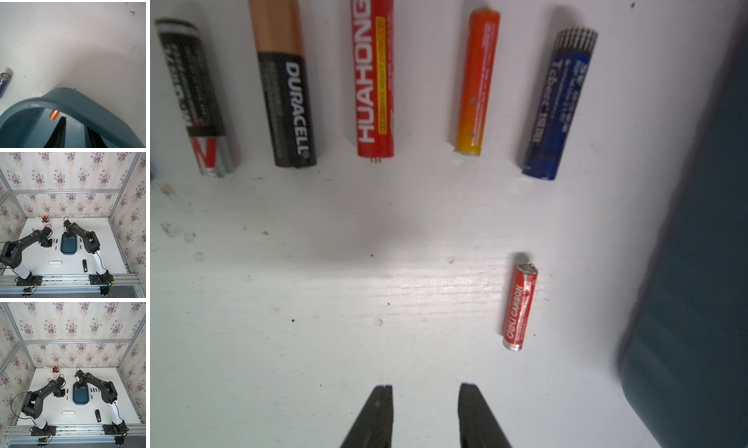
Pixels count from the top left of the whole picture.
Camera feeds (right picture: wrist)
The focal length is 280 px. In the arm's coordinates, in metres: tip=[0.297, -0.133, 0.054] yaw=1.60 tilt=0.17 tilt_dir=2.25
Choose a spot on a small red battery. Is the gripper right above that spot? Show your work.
Small red battery: pixel (520, 305)
Where the gripper would land: (416, 318)
Error right in the picture ≈ 0.049 m
Error up in the picture ≈ 0.007 m
Picture right, in the arm's axes = (cos(yaw), sin(yaw)) = (cos(1.60), sin(1.60)) = (-0.029, 1.000)
Picture up, in the arm's axes = (-sin(yaw), cos(yaw)) = (-1.000, -0.029)
Move = error right × picture right + error up × picture up = 0.049 × (-0.029, 1.000) + 0.007 × (-1.000, -0.029) = (-0.008, 0.049) m
Goal = tip + move = (0.297, -0.133) + (-0.008, 0.049) = (0.289, -0.084) m
Distance to move = √((-0.008)² + 0.049²) = 0.050 m
Lined up (within 0.02 m)? 0.050 ≥ 0.02, so no
